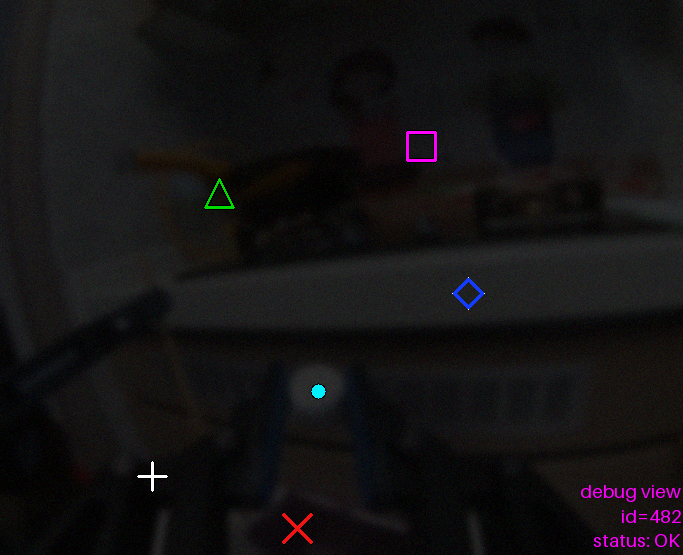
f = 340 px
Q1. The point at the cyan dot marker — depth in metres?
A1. 0.106 m.

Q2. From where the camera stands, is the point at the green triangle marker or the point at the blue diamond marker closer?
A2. The point at the blue diamond marker.

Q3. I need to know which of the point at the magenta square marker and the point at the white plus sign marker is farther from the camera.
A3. The point at the magenta square marker.

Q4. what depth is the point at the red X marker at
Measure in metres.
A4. 0.304 m.

